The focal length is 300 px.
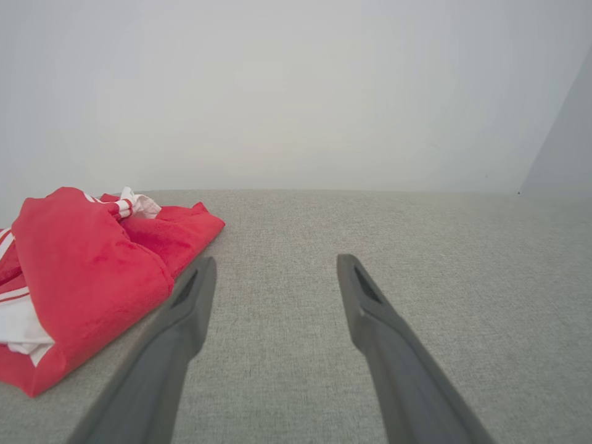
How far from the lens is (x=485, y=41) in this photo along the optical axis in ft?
1.865

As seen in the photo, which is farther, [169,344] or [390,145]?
[390,145]

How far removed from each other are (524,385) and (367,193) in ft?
0.985

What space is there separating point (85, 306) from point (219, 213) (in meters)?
0.201

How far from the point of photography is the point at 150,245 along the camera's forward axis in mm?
257

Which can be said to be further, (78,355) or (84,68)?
(84,68)

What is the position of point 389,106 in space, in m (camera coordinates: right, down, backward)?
(0.182, -0.226, -0.606)

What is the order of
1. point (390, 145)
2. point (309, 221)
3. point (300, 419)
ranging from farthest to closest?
1. point (390, 145)
2. point (309, 221)
3. point (300, 419)

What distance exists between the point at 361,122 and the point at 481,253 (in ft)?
1.244

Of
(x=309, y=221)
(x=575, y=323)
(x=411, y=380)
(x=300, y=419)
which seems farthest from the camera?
(x=309, y=221)

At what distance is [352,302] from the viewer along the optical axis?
0.086m

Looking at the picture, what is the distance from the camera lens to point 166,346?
0.228 ft

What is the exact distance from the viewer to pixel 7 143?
55.0cm

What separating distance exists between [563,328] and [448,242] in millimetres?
125

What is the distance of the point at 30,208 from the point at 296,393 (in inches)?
11.80

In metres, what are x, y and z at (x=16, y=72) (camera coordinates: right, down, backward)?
(-0.489, -0.264, -0.496)

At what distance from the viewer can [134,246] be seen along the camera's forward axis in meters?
0.236

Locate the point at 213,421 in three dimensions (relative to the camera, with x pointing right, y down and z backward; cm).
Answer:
(-4.9, 12.0, -17.2)

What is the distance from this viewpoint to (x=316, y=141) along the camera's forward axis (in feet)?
2.043

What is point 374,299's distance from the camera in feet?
0.278

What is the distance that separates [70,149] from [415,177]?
71.8 centimetres

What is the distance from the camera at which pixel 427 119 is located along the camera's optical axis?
0.627 m

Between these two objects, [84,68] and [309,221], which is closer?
[309,221]
